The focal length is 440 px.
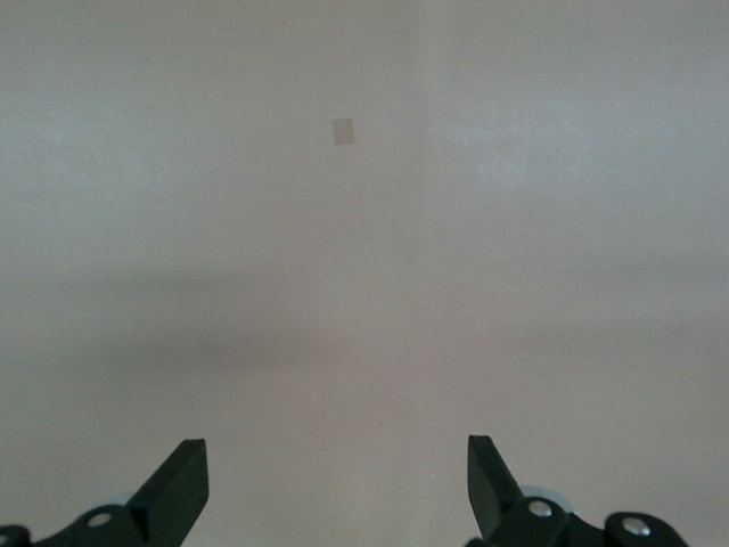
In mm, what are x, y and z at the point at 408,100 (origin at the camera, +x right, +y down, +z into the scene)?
(48, -211, 523)

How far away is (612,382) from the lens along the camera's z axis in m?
0.595

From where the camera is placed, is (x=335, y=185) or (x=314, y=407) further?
(x=314, y=407)

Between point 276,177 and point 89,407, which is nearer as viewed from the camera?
point 276,177

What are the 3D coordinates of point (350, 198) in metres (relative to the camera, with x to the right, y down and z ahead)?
(-0.022, -0.097, 0.541)

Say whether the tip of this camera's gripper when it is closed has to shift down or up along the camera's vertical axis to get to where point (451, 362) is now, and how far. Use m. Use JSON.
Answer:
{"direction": "down", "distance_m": 0.049}

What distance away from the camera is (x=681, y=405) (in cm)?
60.4

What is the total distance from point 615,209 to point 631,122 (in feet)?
0.346

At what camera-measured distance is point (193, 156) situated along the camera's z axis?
1.726 ft

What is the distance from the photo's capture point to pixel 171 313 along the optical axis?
559mm

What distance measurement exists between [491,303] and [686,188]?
283 millimetres

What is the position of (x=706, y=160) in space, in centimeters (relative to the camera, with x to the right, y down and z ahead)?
(42.3, -14.8, 54.7)

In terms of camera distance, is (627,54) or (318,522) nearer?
(627,54)

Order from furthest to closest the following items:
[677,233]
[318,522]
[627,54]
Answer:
1. [318,522]
2. [677,233]
3. [627,54]

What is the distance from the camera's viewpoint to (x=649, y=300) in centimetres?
57.6

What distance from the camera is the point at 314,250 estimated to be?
551 millimetres

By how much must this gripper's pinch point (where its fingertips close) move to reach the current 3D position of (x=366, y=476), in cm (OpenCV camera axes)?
(0.8, 21.3, 44.5)

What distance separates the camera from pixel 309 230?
21.52 inches

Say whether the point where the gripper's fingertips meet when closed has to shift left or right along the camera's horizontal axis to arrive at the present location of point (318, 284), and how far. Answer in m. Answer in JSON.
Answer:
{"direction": "left", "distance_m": 0.052}

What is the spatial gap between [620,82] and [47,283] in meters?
0.745

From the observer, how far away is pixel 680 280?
0.573 metres

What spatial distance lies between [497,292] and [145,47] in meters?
0.513

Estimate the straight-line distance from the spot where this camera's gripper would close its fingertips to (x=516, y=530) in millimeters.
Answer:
79

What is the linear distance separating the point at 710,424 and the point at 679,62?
482 millimetres

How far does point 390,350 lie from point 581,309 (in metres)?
0.256

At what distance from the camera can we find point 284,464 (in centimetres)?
60.1

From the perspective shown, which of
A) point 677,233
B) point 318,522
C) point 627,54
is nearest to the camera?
point 627,54
